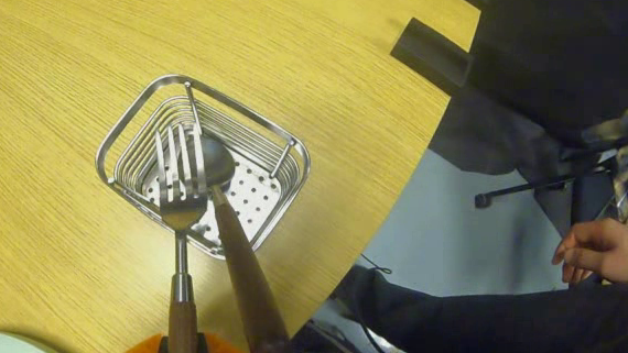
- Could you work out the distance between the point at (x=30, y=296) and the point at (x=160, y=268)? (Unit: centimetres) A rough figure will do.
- 12 cm.
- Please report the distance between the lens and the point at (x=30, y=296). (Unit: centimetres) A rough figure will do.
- 20 cm.
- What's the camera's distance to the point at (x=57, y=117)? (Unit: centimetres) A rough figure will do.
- 24 cm.
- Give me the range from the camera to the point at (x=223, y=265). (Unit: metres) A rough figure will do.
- 0.24 m.
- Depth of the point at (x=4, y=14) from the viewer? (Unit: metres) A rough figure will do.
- 0.25 m.
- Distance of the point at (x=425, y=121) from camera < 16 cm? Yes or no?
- No.
